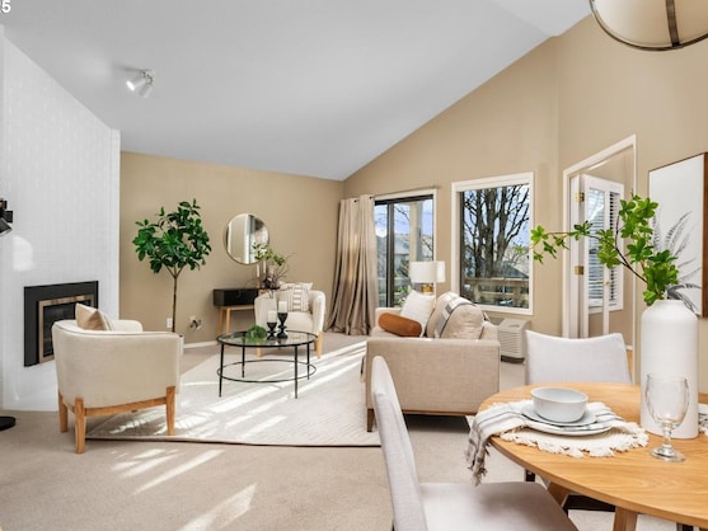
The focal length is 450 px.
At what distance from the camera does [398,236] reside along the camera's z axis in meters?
6.76

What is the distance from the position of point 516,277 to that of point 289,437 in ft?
11.7

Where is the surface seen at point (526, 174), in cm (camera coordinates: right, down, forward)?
(195, -102, 511)

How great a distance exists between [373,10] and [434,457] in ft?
11.3

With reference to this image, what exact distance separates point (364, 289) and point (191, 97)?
3562 mm

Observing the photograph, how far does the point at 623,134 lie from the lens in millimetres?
3316

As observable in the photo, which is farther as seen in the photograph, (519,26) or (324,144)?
(324,144)

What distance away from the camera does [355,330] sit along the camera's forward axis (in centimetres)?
678

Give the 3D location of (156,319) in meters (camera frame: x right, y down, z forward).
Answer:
(-2.38, 0.65, 5.52)

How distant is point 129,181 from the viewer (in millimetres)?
5359

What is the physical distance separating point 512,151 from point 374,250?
247cm

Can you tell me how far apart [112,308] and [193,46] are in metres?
2.80

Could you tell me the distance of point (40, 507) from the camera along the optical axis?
6.82 ft

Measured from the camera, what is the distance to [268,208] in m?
6.56

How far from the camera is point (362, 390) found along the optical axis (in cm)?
393

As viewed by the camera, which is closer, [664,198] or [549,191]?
[664,198]

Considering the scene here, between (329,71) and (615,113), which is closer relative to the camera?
(615,113)

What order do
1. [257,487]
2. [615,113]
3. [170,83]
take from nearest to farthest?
[257,487]
[615,113]
[170,83]

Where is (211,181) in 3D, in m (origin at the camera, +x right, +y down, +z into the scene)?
(-1.87, -1.11, 6.02)

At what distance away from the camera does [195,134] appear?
5.18 meters

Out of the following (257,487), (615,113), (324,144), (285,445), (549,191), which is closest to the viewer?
(257,487)

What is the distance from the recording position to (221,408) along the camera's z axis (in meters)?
3.42

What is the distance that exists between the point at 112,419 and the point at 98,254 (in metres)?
2.12
